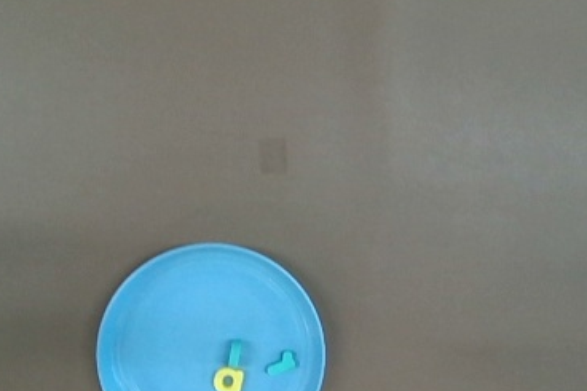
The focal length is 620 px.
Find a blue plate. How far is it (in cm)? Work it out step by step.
Pixel: (200, 299)
Opposite edges: (98, 355), (324, 355)
Span in pixels = 324 - 98 = 226 px
True span ~ 19.7 cm
Distance = focal length * true span / span in pixels = 620 * 19.7 / 226 = 54.0 cm
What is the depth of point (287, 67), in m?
0.53
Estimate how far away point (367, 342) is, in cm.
56.2
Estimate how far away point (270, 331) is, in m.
0.55
